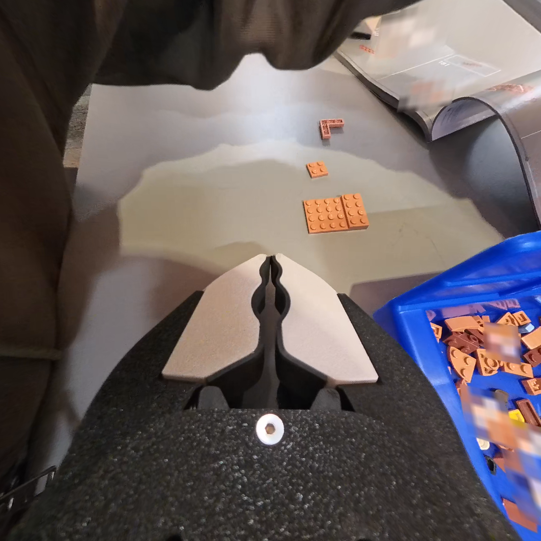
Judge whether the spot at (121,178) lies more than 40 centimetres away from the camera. no
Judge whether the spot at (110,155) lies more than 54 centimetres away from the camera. no
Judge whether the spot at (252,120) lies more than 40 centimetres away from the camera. no
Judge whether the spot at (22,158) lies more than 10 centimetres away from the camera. yes
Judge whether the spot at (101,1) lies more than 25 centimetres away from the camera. no
